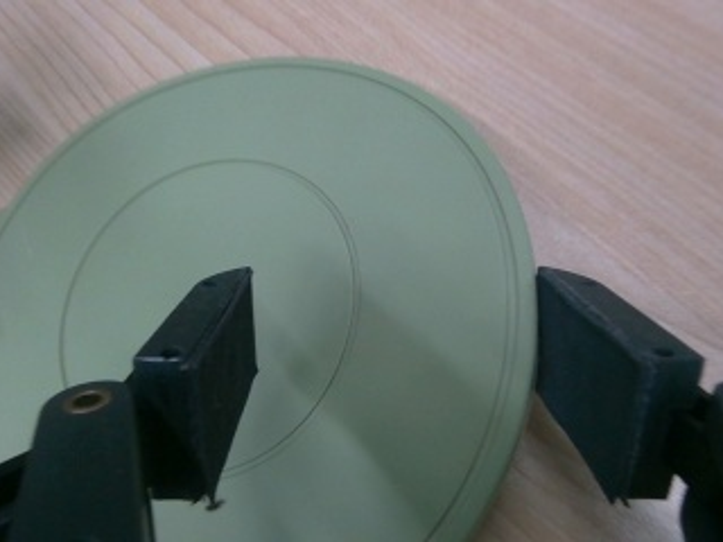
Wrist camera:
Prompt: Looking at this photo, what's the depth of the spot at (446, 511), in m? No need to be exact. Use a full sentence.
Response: The spot at (446, 511) has a depth from the camera of 0.08 m.

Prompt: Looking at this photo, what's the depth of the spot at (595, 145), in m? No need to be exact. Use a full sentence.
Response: The spot at (595, 145) has a depth from the camera of 0.13 m.

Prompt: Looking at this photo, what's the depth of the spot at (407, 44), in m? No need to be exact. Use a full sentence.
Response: The spot at (407, 44) has a depth from the camera of 0.16 m.

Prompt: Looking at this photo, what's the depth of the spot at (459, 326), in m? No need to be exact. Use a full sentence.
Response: The spot at (459, 326) has a depth from the camera of 0.09 m.

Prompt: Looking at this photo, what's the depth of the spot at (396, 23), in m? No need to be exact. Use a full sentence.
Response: The spot at (396, 23) has a depth from the camera of 0.16 m.

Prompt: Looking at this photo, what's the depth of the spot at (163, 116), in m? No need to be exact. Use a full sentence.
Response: The spot at (163, 116) has a depth from the camera of 0.15 m.

